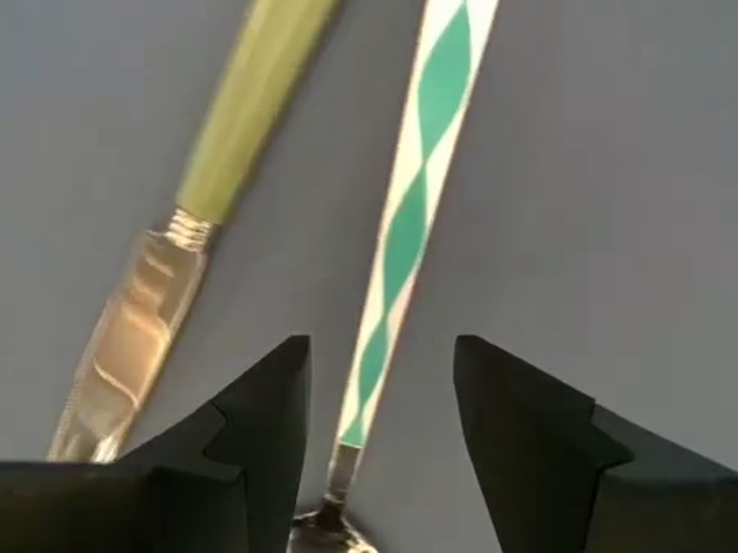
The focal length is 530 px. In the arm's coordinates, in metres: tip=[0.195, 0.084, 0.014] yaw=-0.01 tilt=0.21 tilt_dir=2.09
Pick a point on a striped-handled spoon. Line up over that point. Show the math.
Striped-handled spoon: pixel (418, 210)
Where the gripper would land: (383, 317)
Gap right in the picture: about 0.009 m
Gap up in the picture: about 0.028 m
Picture right, in the arm's axes = (cos(yaw), sin(yaw)) = (cos(-0.01), sin(-0.01)) = (1.000, -0.010)
Picture up, in the arm's axes = (-sin(yaw), cos(yaw)) = (0.010, 1.000)
Move = gap right * picture right + gap up * picture up = 0.009 * (1.000, -0.010) + 0.028 * (0.010, 1.000) = (0.009, 0.028) m
New position = tip + move = (0.195, 0.084) + (0.009, 0.028) = (0.204, 0.112) m
Distance to move = sqrt(0.009^2 + 0.028^2) = 0.029 m
Lined up already (within 0.02 m)? 0.029 >= 0.02, so no
